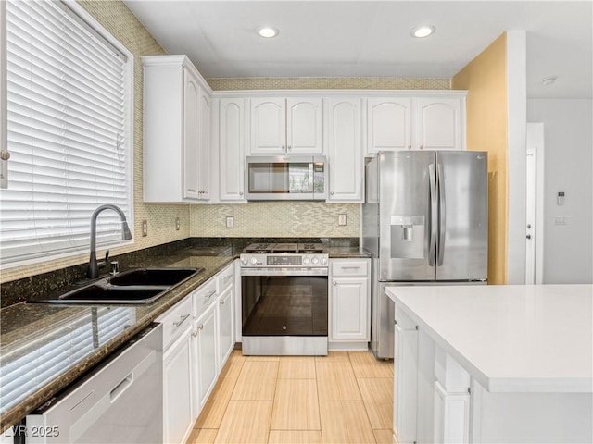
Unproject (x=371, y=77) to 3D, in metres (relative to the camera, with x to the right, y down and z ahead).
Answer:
(0.77, -1.51, 3.51)

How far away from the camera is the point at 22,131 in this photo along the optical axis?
1422 mm

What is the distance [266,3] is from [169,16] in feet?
2.34

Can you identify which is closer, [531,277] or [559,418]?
[559,418]

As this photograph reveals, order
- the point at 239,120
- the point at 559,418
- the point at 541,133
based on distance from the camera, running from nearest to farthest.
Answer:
the point at 559,418, the point at 239,120, the point at 541,133

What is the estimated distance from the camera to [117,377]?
100 cm

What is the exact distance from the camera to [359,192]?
328cm

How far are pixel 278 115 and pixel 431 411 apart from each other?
8.87ft

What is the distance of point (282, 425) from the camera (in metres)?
2.00

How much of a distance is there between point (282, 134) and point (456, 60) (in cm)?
175

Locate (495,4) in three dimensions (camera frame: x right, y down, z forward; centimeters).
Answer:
(133, -146, 226)

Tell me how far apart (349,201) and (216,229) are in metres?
1.43

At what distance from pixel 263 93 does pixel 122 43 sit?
1.31m

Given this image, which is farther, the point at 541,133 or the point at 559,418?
the point at 541,133

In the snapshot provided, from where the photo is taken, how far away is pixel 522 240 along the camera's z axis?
102 inches

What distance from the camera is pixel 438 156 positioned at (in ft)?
8.86

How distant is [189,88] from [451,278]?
2575mm

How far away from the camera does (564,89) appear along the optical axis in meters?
3.94

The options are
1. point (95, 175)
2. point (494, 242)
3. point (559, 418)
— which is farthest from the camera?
point (494, 242)

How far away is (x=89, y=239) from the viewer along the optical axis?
1.87 metres

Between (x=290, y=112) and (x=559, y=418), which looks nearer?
(x=559, y=418)

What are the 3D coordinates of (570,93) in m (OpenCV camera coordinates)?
(3.30, -1.55, 4.08)

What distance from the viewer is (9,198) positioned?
136 centimetres
